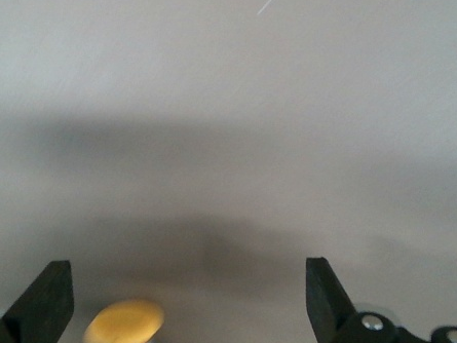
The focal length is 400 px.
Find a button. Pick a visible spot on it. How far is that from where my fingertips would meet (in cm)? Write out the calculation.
Where the fingertips would meet: at (189, 266), depth ≈ 16.4 cm
Button: at (122, 328), depth ≈ 21.5 cm
Ahead = object depth − fingertip depth = 21.5 − 16.4 = 5.1 cm
Right of the fingertips ≈ -4.0 cm
Down from the fingertips ≈ 5.3 cm
Distance = √(ahead² + right² + down²) = √(5.1² + (-4.0)² + 5.3²) = 8.4 cm
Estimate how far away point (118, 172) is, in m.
0.238
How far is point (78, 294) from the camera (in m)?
0.243
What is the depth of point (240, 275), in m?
0.224
